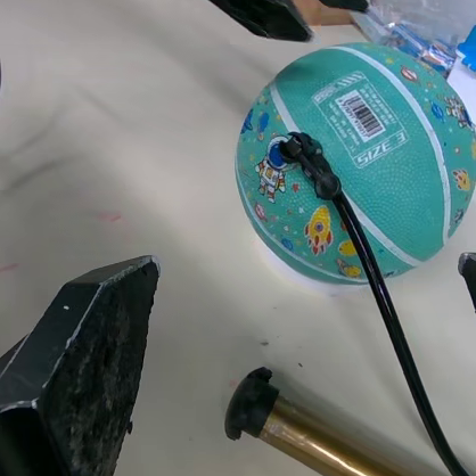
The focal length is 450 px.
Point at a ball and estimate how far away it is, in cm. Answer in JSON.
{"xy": [392, 125], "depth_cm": 25.7}
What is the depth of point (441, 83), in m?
0.29
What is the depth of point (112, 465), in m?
0.07
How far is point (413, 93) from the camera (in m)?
0.27
